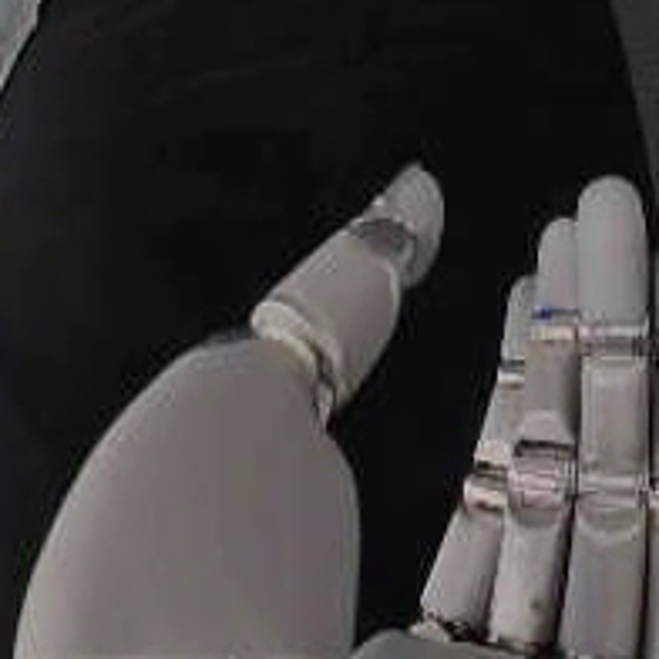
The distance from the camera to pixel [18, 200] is 111 centimeters.
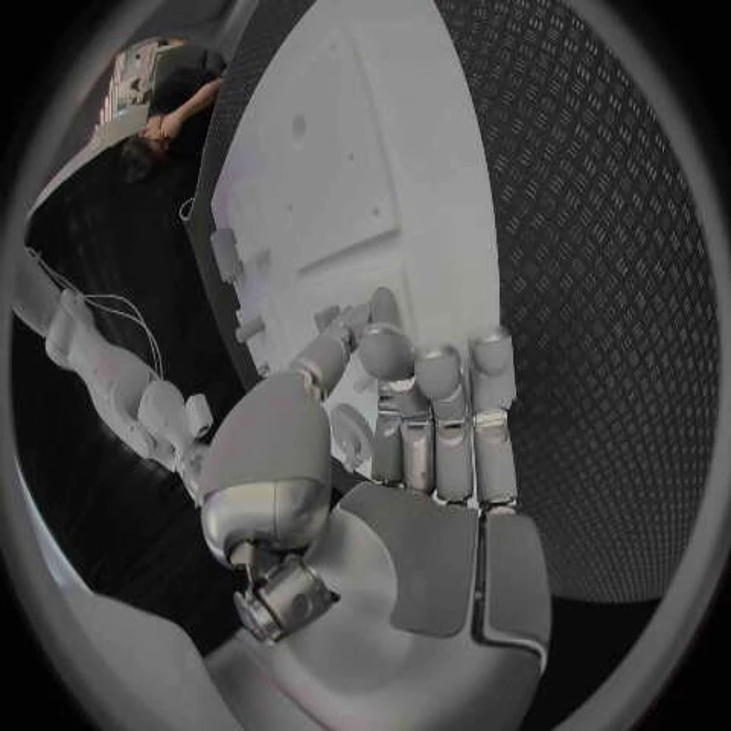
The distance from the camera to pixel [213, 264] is 37 centimeters.
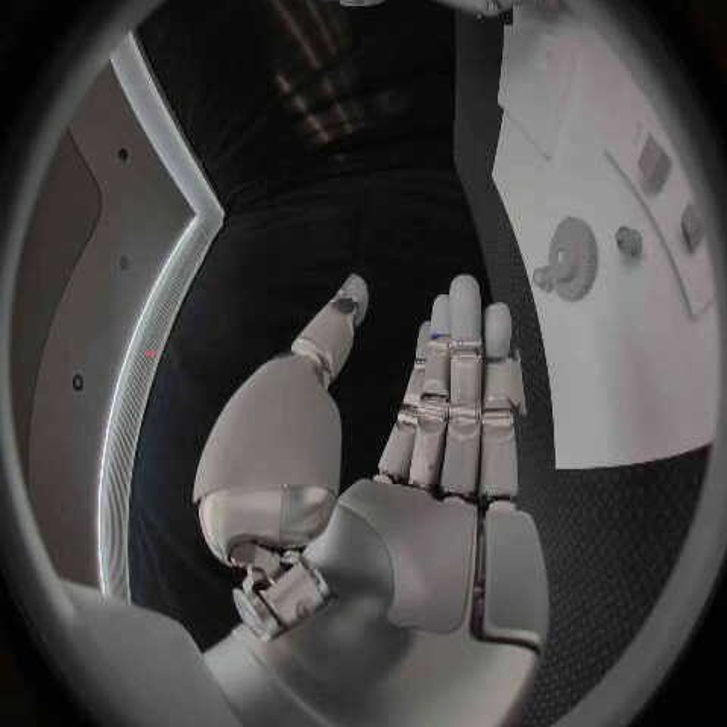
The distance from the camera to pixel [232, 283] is 105 centimeters.
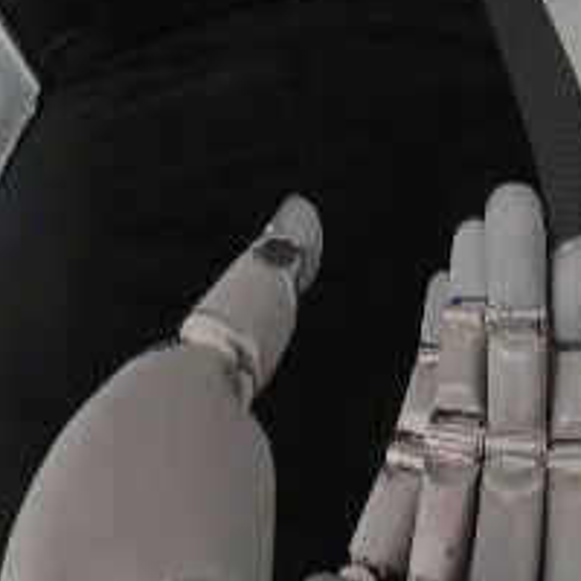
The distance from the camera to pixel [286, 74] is 108 centimeters.
